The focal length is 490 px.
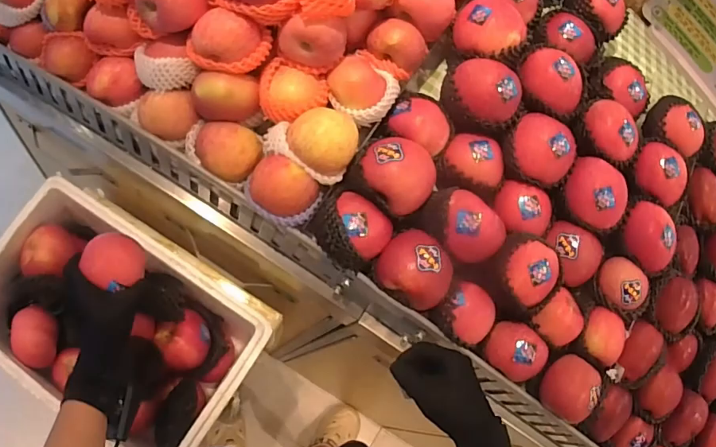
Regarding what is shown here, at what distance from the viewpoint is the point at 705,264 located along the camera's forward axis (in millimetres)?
685

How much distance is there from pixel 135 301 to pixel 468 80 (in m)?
0.512

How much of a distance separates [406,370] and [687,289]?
487 millimetres

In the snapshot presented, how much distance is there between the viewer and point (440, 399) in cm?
48.4

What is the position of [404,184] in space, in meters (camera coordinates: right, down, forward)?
(0.057, -0.048, 0.598)

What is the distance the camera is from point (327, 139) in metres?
0.568

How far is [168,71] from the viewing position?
572 mm

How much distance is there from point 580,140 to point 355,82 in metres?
0.333

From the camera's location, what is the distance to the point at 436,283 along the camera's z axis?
61.5 cm

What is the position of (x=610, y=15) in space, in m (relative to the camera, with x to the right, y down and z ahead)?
(0.395, -0.327, 0.640)

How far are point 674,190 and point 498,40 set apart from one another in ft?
1.125

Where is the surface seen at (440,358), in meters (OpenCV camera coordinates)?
(0.090, 0.140, 0.502)

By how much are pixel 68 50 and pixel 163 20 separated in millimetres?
182

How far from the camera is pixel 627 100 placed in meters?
0.663

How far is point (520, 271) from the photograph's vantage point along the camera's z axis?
59.7cm

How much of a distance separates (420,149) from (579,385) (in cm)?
38.8

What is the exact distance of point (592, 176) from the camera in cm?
63.2

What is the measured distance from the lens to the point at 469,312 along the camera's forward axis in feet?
2.067
